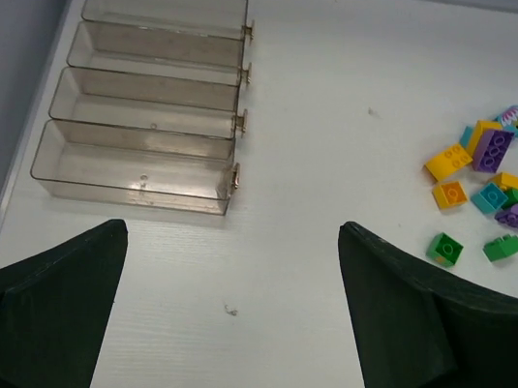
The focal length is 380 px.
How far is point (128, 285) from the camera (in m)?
0.439
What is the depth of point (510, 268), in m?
0.495
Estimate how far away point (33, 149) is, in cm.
49.2
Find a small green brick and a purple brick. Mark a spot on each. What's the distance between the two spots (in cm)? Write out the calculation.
Small green brick: pixel (444, 249), depth ≈ 48.3 cm
Purple brick: pixel (492, 147), depth ≈ 50.5 cm
Difference across the image ≈ 15.4 cm
Depth difference = 50.5 - 48.3 = 2.2 cm
Total distance = √(difference across the image² + depth difference²) = √(15.4² + 2.2²) = 15.6 cm
